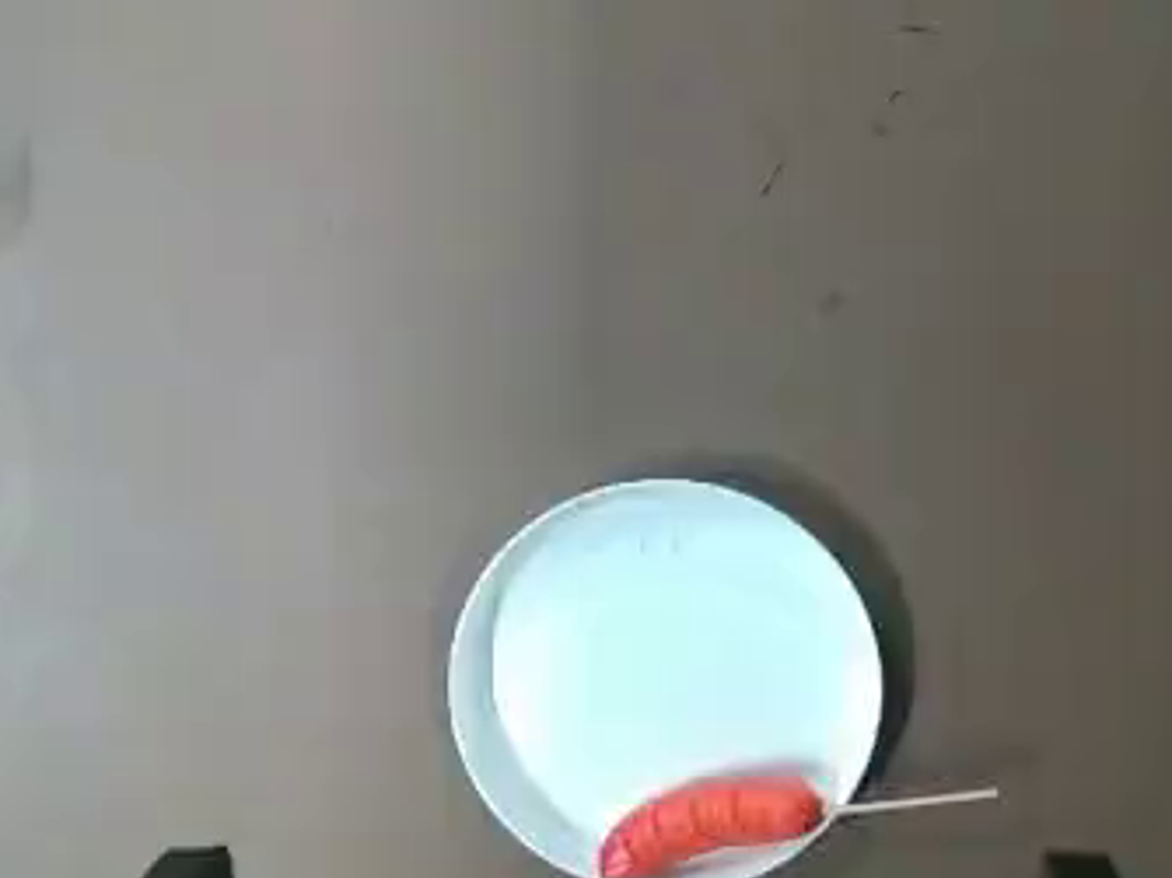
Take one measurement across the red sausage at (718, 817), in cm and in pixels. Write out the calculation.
Real size ≈ 9.6 cm
Edge pixels: (598, 856), (811, 788)
Apparent size = √((811 - 598)² + (856 - 788)²) = 224 px
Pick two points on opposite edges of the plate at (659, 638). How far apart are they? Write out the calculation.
Real size ≈ 18.2 cm
Edge pixels: (457, 734), (861, 598)
Apparent size = √((861 - 457)² + (734 - 598)²) = 426 px
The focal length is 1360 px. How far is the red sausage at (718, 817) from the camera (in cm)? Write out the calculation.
Distance = focal length · real size / apparent size = 1360 · 9.6 / 224 = 58.3 cm
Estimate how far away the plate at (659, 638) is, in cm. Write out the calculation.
Distance = focal length · real size / apparent size = 1360 · 18.2 / 426 = 58.1 cm
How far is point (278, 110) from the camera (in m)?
0.56
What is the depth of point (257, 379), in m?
0.58
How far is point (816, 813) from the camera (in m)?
0.57
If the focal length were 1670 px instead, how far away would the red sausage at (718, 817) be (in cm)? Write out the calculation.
Distance = focal length · real size / apparent size = 1670 · 9.6 / 224 = 71.6 cm
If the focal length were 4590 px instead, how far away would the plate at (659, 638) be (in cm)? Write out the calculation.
Distance = focal length · real size / apparent size = 4590 · 18.2 / 426 = 196.1 cm
